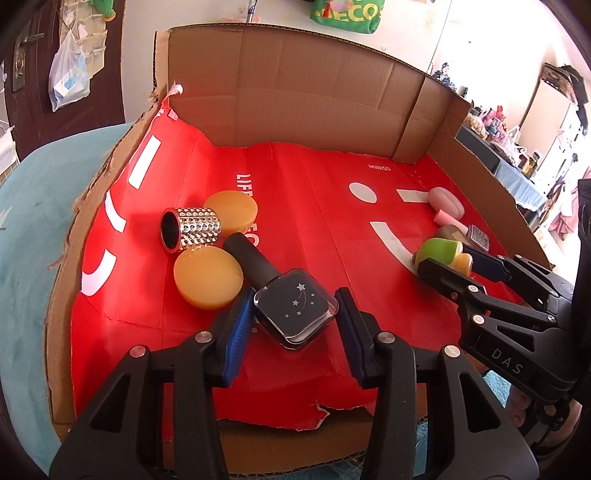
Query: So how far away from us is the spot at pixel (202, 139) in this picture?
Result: Approximately 20.3 cm
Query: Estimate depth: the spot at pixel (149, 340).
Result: Approximately 8.3 cm
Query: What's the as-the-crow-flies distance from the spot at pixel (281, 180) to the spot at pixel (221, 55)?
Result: Approximately 13.6 cm
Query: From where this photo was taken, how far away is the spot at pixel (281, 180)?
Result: Approximately 19.8 cm
